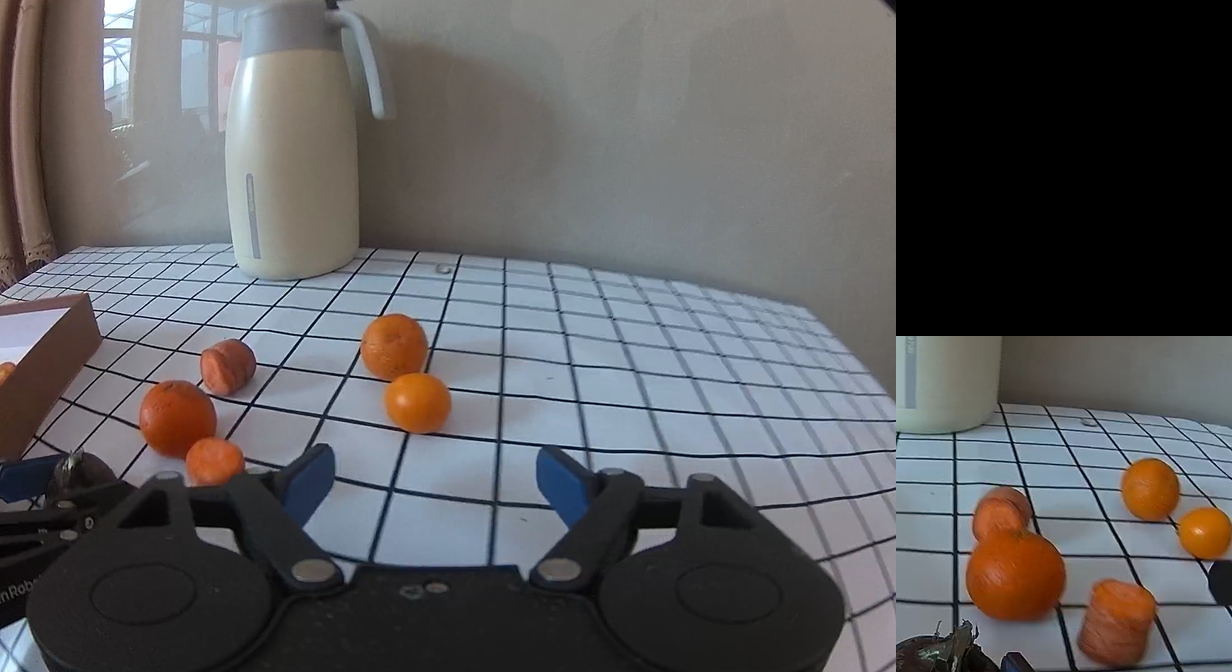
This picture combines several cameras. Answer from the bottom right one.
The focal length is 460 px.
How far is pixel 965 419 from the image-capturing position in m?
0.39

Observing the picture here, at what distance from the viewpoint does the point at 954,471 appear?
0.33m

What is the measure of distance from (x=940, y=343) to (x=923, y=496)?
135 millimetres

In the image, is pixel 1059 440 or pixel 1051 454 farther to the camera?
pixel 1059 440

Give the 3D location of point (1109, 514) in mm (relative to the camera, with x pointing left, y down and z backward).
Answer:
(-30, 6, -305)

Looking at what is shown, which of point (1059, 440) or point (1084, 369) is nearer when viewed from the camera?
point (1059, 440)

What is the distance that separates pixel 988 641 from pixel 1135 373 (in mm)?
417

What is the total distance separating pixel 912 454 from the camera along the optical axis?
0.34 m

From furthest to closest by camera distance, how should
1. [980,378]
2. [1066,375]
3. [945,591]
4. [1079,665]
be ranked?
1. [1066,375]
2. [980,378]
3. [945,591]
4. [1079,665]

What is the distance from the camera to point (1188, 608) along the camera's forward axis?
9.10 inches

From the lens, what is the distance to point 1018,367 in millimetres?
496

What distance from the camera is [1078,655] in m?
0.19

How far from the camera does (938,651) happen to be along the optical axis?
12.7cm

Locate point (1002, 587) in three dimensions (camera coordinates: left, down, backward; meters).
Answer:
(0.025, 0.034, -0.185)

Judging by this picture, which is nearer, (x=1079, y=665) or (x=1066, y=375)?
(x=1079, y=665)

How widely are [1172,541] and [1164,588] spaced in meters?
0.05

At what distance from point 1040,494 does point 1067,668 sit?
0.15m

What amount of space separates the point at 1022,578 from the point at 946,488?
5.32 inches

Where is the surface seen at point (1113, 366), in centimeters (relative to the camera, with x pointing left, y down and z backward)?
(-6.2, -15.6, -51.8)

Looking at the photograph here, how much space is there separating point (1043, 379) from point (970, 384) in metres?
0.15

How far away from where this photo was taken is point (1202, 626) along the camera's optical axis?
0.22 m

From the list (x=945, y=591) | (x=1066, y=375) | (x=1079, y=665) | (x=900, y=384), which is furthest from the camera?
(x=1066, y=375)

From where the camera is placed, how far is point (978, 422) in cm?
40.2
